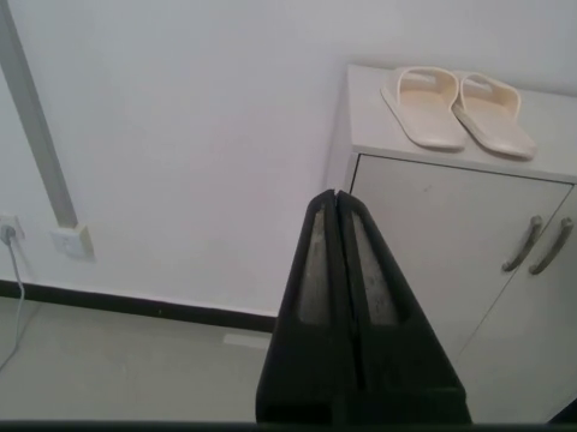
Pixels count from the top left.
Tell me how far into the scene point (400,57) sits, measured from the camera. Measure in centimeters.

Close to 55.4 centimeters.

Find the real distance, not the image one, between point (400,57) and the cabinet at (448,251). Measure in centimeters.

roughly 29.3 centimeters

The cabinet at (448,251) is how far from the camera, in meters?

Maybe 0.433 meters.

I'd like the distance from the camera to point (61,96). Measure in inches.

It's about 24.6 inches away.

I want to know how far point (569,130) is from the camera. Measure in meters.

0.458 meters or so.

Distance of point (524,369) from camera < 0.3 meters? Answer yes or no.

no

